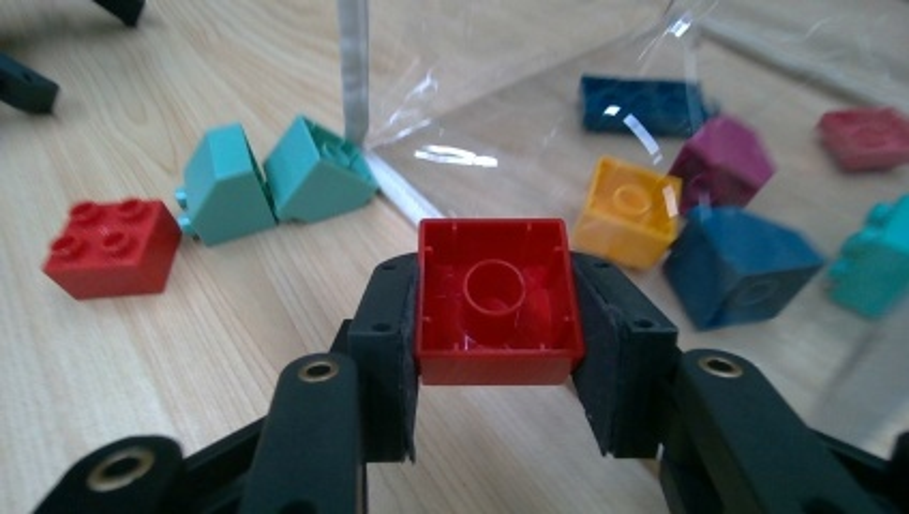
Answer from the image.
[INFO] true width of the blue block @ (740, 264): 0.044 m
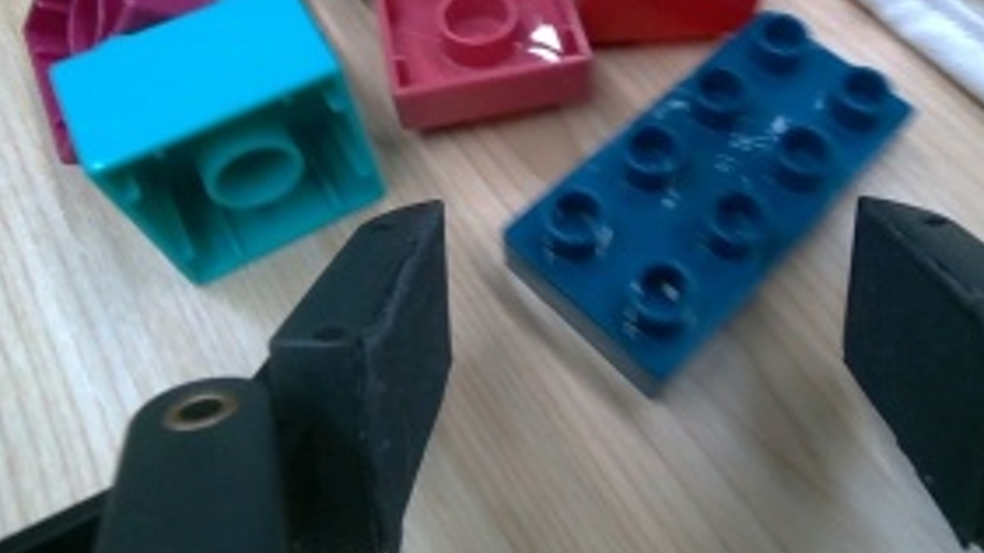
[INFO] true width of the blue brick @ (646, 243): 0.029 m
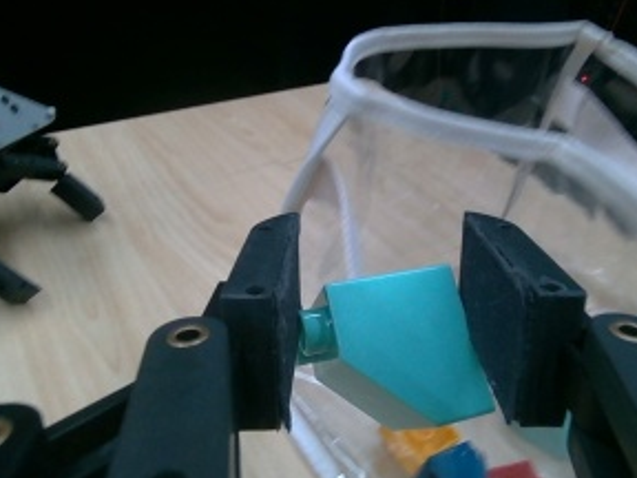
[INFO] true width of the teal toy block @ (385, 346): 0.032 m
